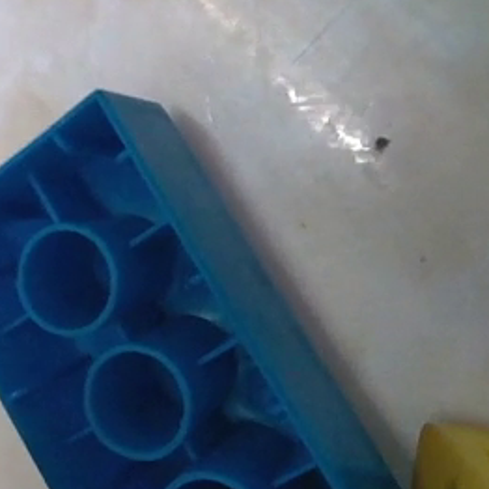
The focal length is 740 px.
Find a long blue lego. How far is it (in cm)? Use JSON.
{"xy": [90, 234], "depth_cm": 8.8}
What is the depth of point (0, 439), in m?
0.12
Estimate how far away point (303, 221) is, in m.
0.10
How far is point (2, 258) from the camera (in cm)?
10.0
